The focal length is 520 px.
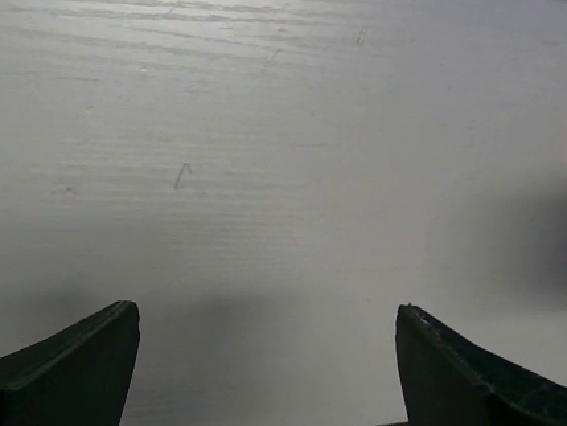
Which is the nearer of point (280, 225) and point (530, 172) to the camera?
point (280, 225)

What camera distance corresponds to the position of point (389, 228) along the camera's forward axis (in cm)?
26.2

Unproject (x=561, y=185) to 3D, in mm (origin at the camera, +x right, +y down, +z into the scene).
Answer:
(153, -15, 286)

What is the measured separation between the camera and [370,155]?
0.251m

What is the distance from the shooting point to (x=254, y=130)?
234 mm

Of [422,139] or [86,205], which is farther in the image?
[422,139]

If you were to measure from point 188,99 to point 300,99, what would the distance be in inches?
1.96

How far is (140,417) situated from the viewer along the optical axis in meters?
0.246

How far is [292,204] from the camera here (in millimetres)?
245

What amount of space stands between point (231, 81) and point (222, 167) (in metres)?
0.037

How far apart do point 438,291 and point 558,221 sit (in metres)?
0.082

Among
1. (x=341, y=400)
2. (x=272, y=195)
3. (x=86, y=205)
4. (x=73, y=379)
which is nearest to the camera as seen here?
(x=73, y=379)

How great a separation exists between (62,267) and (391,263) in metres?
0.158

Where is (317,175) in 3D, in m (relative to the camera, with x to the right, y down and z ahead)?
(0.016, -0.017, 0.246)

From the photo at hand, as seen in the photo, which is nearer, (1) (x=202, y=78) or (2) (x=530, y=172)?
(1) (x=202, y=78)

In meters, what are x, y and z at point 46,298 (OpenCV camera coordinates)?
(-0.103, 0.037, 0.223)

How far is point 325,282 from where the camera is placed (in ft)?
0.848

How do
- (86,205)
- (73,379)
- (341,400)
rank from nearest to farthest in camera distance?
(73,379) < (86,205) < (341,400)

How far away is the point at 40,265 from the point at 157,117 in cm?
8.1

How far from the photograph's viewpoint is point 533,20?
26.1 cm

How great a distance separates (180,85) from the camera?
22.2cm

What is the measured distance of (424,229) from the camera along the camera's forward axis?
0.879 ft

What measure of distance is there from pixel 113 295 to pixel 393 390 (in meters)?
0.161
